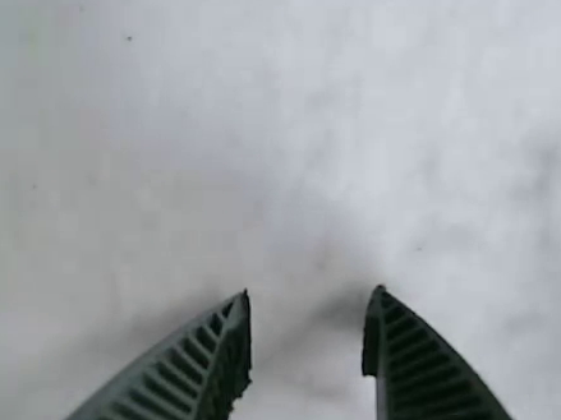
| real distance the point at x=54, y=373 to the point at x=198, y=379 | 5.2 cm |
| the point at x=243, y=141 rearward offset from the point at x=134, y=409 | 4.1 cm |
| farther object (the point at x=408, y=250 | the point at x=198, y=379) | the point at x=408, y=250 |
| depth of the point at x=70, y=350 | 13.4 cm |
| estimated 3D distance, the point at x=294, y=272 to the point at x=243, y=141 | 3.2 cm |
